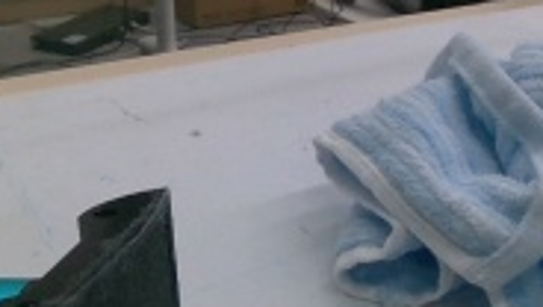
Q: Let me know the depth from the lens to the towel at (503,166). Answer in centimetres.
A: 23.3
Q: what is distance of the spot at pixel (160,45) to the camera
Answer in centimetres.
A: 209.5
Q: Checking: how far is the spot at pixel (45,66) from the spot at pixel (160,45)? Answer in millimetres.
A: 355
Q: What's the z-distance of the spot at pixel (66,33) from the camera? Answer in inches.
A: 89.3
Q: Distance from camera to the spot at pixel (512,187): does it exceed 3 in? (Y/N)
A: Y
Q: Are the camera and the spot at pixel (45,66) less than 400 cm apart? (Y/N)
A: Y
